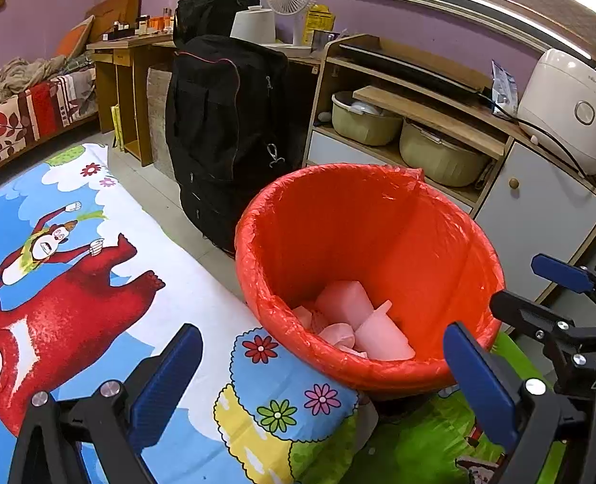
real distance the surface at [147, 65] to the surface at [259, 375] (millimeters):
1523
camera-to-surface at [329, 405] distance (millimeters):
180
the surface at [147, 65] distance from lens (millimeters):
1120
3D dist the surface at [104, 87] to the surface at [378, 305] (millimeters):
2209
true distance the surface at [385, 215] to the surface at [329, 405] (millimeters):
257
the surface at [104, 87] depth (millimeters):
1533
